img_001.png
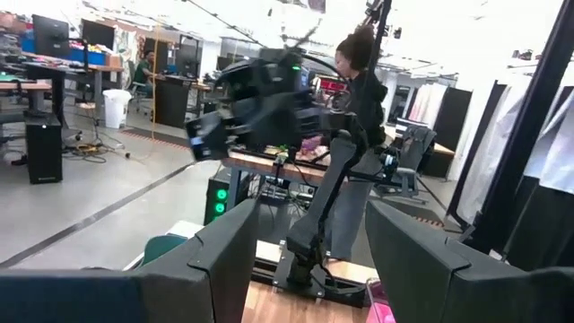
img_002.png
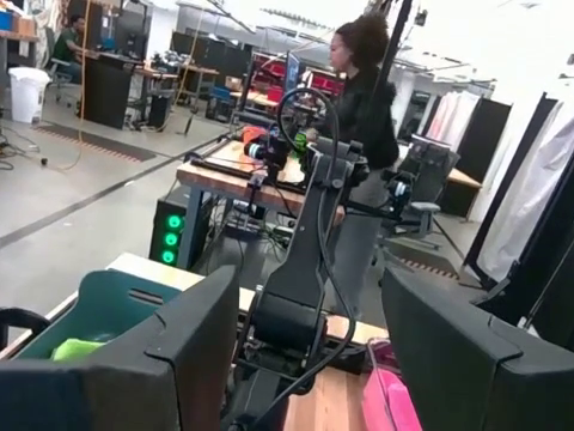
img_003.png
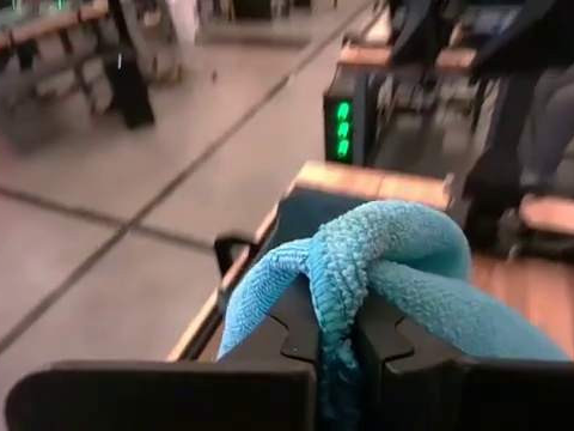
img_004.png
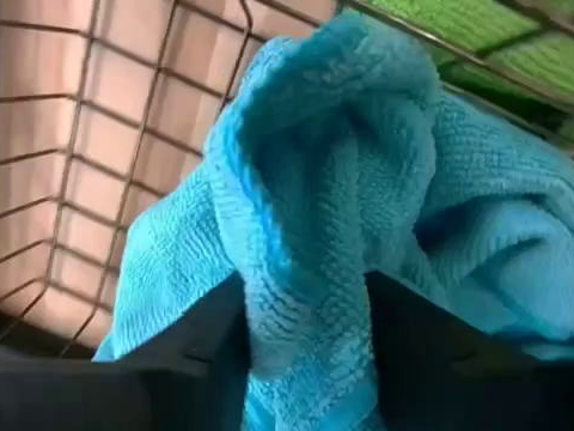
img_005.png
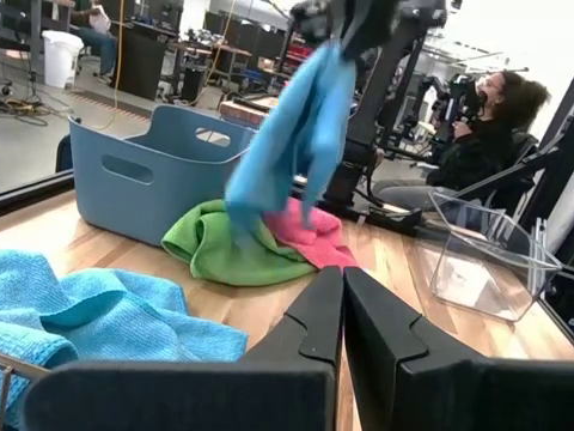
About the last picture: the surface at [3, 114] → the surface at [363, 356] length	14 ft
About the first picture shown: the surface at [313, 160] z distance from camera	6 ft
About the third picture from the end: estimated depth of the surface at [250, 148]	9 ft
